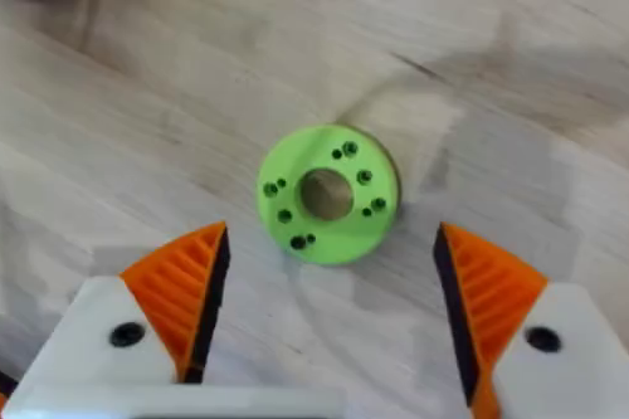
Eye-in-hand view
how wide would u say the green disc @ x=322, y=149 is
8.9 centimeters
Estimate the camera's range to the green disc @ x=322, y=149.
28.0 centimeters
